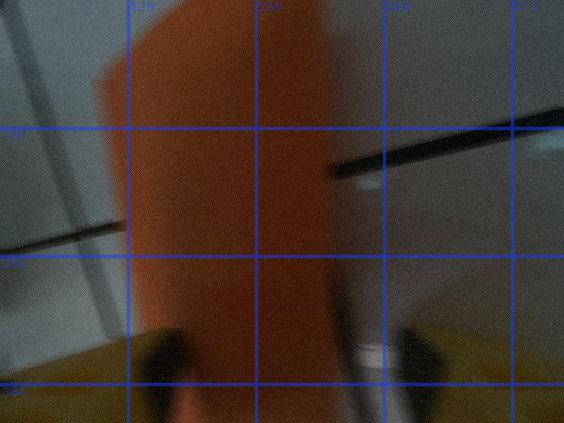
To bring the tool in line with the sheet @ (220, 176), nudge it left.
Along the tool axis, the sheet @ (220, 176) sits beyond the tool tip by 2 cm.
